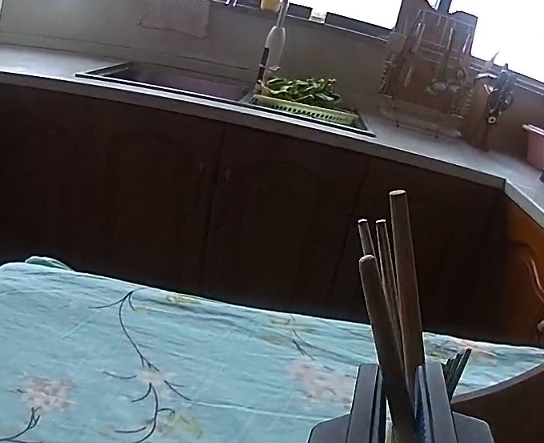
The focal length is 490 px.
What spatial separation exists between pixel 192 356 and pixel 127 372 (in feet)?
0.202

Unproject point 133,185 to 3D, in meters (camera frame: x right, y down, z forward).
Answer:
(-0.373, -0.097, 1.281)

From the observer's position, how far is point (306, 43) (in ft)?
5.489

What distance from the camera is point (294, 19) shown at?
65.03 inches

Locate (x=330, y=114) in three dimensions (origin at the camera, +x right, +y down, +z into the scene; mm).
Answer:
(149, -286, 1308)

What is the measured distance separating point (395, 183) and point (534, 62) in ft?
3.523

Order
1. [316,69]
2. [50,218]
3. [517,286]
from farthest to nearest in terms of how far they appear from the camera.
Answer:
[316,69] → [50,218] → [517,286]

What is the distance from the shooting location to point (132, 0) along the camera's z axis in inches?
65.11

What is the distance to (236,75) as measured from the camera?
1.723m

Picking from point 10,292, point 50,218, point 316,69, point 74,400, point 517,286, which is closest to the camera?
point 74,400

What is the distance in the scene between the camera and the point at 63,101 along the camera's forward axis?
1.204 m

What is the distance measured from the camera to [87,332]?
1.366 ft

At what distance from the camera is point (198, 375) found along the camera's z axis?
39.7cm

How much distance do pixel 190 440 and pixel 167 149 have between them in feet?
3.241

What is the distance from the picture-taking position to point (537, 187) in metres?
1.227

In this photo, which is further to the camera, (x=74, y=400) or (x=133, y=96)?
(x=133, y=96)

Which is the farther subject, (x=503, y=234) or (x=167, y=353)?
(x=503, y=234)

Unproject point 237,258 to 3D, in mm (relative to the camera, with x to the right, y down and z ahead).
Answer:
(-95, 98, 1339)

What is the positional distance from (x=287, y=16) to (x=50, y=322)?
4.925 feet

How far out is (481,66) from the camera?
1549mm

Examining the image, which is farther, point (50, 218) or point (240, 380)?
point (50, 218)

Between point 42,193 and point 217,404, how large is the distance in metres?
1.144

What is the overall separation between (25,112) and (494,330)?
1.367 metres
